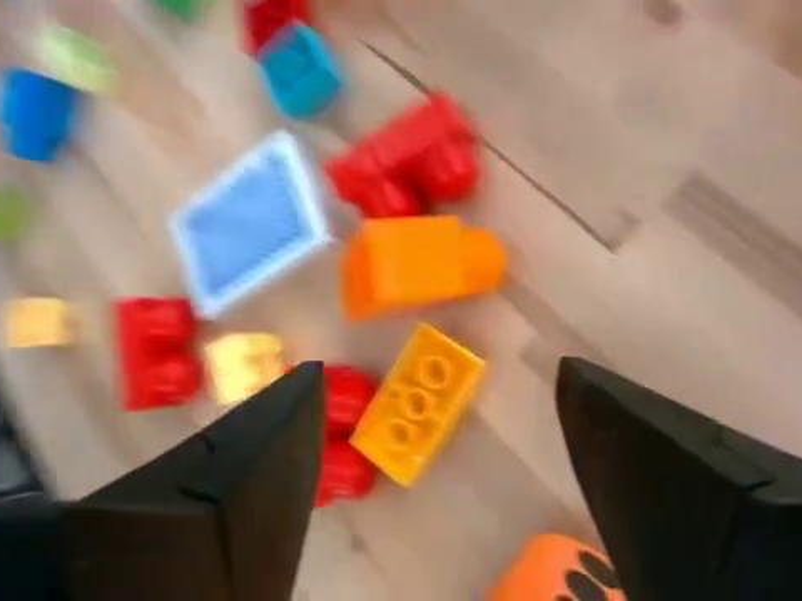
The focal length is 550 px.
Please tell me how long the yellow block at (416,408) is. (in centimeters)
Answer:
Around 6.4 cm long.
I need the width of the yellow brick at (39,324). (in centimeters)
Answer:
I'd say 4.2 cm.
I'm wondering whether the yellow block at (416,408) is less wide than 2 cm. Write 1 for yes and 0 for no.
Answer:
0
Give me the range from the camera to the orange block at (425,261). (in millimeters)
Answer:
Its depth is about 208 mm.
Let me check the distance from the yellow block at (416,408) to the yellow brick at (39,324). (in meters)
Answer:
That's roughly 0.283 m.
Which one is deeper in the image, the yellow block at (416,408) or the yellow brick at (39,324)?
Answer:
That would be the yellow brick.
